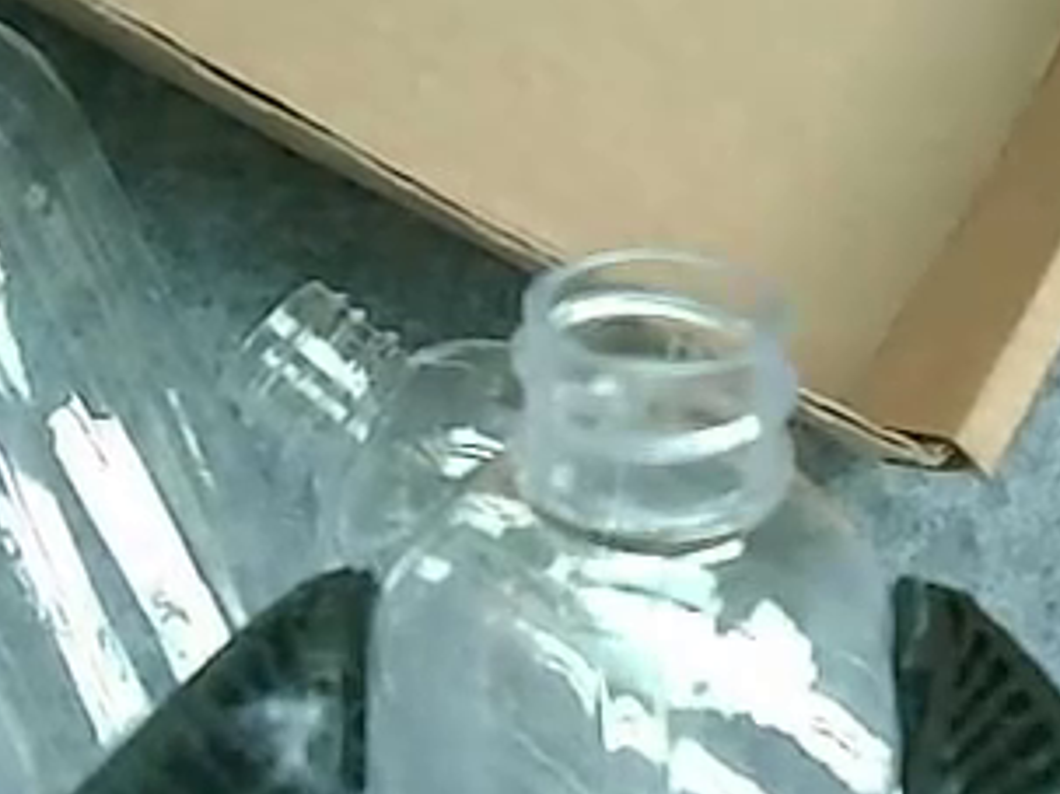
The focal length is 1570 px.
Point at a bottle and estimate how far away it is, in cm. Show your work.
Pixel: (631, 788)
Edges: (372, 711), (893, 711)
Apparent size = 893 − 372 = 521 px
Real size ≈ 3.8 cm
Depth = focal length × real size ÷ apparent size = 1570 × 3.8 ÷ 521 = 11.5 cm
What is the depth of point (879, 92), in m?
0.22
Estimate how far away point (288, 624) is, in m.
0.12
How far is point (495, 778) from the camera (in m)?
0.12
